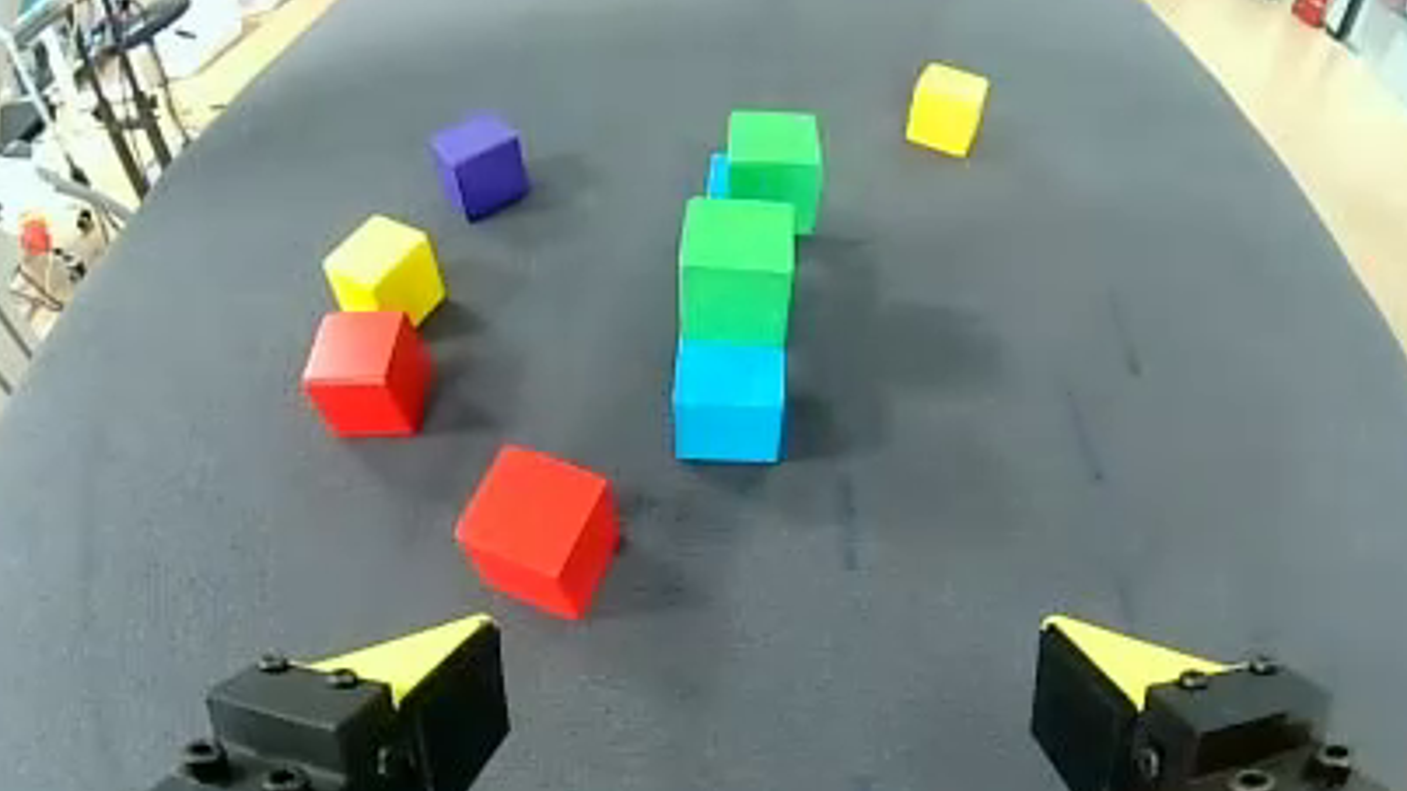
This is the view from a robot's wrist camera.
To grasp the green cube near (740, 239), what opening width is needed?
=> Best guess: 0.029 m.
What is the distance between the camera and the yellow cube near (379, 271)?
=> It's roughly 0.218 m from the lens.
